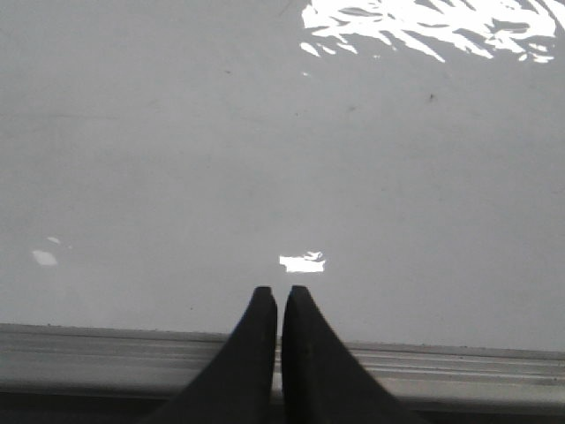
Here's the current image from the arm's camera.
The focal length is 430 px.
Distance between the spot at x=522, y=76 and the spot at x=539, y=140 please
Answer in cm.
3.7 centimeters.
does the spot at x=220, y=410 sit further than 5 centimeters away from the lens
Yes.
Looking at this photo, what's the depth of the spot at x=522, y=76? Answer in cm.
24.2 centimeters.
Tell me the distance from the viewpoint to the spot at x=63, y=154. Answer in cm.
21.8 centimeters.
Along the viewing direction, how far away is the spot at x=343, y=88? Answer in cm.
23.5 centimeters.
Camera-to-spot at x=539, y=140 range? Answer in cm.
23.7 centimeters.
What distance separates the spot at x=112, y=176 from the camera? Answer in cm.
21.7 centimeters.
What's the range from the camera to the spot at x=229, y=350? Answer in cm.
8.2 centimeters.
